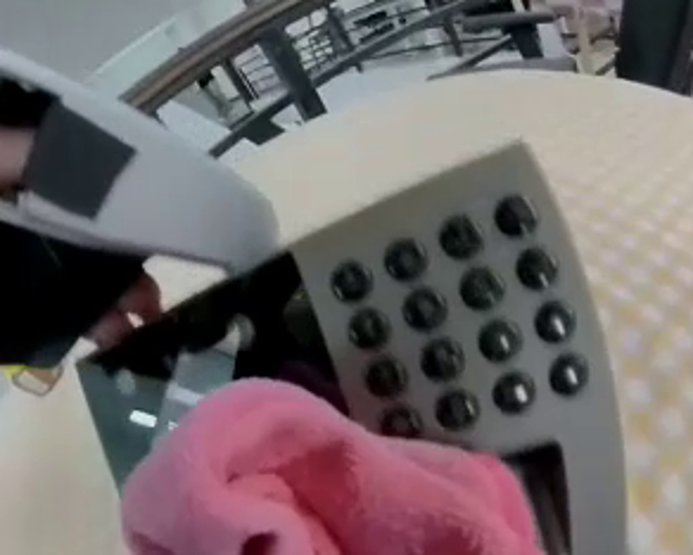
**Question:** What is the depth value of pixel (326, 496)? Give it in meters.
**Answer:** 0.065

**Question:** In the actual world, pixel (176, 508) is how far from pixel (411, 451)? Give it in meters.
**Answer:** 0.054

**Question:** Can you tell me which is farther away, the bunched pink cloth located at (354, 506) or pixel (283, 257)?
**Answer:** pixel (283, 257)

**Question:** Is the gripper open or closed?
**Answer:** Can't tell; its jaws aren't clearly visible.

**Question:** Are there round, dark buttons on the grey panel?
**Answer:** Yes, the grey panel has rows of round, dark buttons.

**Question:** If you measured straight from pixel (283, 257) to the bunched pink cloth located at (354, 506) with a ruler, what would you get? Give it in meters.
**Answer:** 0.073

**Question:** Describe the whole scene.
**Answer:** A grey device with a grid of round, dark, shiny buttons sits on a pale surface, with a bunched pink cloth in front of it. At the left, a hand with a dark sleeve is partly visible near a light grey object with a dark square patch. Dark railings show in the background, and a pale yellow and white checked pattern is on the right.

